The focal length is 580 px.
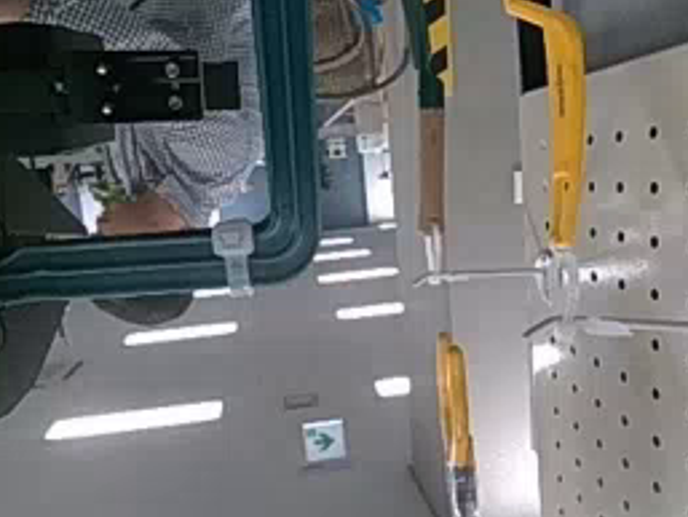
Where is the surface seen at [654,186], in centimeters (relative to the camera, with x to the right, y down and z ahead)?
(16.6, -3.9, 31.9)

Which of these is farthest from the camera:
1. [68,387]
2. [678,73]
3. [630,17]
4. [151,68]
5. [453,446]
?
[68,387]

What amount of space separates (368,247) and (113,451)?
247.7 cm

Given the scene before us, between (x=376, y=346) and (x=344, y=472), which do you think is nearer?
(x=344, y=472)

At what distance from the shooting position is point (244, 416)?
12.112ft

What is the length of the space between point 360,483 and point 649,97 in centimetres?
318.7

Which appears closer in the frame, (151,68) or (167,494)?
(151,68)

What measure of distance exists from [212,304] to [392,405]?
1.764 metres

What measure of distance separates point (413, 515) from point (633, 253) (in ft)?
9.811

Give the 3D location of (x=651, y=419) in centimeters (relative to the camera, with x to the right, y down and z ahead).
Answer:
(17.7, 9.3, 33.7)

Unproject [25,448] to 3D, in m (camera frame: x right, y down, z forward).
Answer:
(-2.076, 1.241, 3.652)

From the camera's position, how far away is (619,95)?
33.4cm

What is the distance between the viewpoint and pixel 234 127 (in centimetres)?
105.7

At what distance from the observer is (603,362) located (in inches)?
14.93

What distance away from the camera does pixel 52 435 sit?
3.714m

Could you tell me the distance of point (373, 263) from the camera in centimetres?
463.8

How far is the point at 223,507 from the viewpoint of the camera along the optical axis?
10.353 ft

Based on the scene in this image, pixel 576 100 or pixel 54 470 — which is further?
pixel 54 470

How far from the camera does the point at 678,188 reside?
0.297m

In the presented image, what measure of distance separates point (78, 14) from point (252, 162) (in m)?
0.399

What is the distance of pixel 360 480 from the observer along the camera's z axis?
3.213 metres

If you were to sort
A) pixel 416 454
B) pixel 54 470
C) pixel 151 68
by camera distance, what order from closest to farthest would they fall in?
pixel 151 68 → pixel 416 454 → pixel 54 470

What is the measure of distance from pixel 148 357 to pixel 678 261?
431.7 cm
